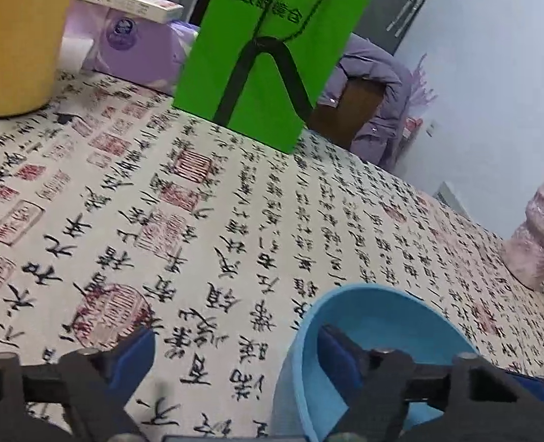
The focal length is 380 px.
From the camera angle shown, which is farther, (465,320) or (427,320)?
(465,320)

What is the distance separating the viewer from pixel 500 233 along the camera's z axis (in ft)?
3.841

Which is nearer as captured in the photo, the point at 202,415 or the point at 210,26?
the point at 202,415

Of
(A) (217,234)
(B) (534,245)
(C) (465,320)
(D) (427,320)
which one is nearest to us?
(D) (427,320)

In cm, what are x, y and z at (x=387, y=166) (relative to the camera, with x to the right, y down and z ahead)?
(39.1, -18.5, 123.9)

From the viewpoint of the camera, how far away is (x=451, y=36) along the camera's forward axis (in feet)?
6.462

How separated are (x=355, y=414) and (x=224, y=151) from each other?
1.268ft

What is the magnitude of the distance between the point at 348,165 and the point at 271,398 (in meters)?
0.452

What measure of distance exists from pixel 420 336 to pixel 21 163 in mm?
331

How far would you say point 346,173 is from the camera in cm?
56.6

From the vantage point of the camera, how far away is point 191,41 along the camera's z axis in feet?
1.513

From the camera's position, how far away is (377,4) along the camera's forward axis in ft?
8.548

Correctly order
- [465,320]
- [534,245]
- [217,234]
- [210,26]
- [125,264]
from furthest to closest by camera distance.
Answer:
1. [534,245]
2. [210,26]
3. [465,320]
4. [217,234]
5. [125,264]

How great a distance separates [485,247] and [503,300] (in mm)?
162

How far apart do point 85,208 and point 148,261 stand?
68 millimetres

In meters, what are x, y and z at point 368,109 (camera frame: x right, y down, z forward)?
(0.309, -0.352, 1.143)

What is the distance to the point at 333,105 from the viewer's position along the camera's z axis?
1.137 m

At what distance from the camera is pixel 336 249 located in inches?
14.84

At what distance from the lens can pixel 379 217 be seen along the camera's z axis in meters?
0.487

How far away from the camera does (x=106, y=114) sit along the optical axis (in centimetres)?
38.8

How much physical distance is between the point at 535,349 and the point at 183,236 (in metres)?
0.496

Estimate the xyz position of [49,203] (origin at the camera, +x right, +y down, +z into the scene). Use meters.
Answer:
(-0.164, -0.015, 0.248)

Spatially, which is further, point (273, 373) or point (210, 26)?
point (210, 26)
